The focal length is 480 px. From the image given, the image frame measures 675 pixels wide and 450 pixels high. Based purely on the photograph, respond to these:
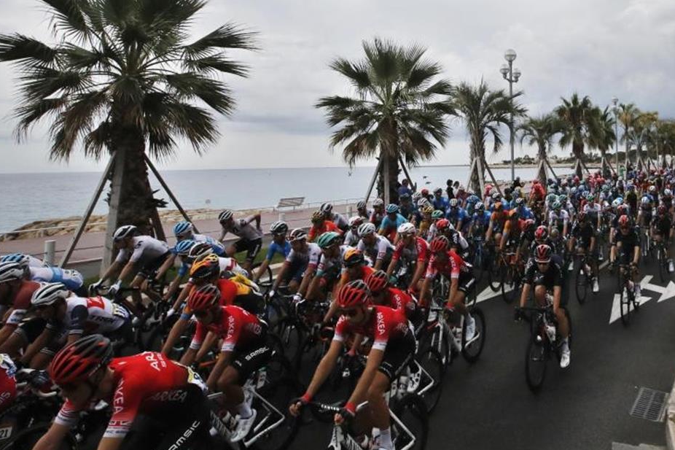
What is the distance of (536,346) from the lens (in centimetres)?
591

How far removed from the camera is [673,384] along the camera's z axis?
5.76 meters

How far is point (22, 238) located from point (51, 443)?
21752 mm

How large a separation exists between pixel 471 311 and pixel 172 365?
454 cm

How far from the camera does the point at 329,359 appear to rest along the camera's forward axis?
3800 mm

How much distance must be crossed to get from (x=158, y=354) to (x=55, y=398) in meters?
1.39

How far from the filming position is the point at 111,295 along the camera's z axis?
21.5ft

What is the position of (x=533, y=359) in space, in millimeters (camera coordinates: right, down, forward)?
(2314, 1589, 5825)

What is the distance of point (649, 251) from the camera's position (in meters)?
13.1

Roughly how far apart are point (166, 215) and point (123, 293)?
85.8 ft

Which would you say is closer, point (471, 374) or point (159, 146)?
point (471, 374)

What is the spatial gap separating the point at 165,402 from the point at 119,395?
0.31 m

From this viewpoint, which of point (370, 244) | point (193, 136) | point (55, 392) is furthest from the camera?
point (193, 136)

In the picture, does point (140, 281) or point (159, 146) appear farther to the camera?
point (159, 146)

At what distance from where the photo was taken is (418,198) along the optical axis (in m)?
15.1

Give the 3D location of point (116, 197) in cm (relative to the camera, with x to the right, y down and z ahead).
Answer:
(-453, -57, 963)

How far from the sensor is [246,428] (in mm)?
4080

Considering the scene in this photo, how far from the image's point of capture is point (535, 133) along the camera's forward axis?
103ft

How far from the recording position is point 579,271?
9.54 m

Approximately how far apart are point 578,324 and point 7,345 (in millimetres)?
8066

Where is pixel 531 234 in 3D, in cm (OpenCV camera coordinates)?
(428, 21, 1080)

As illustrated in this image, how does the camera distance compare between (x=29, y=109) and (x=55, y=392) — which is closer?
(x=55, y=392)

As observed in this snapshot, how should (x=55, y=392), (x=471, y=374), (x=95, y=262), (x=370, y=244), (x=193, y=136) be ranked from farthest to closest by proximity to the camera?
(x=95, y=262) → (x=193, y=136) → (x=370, y=244) → (x=471, y=374) → (x=55, y=392)
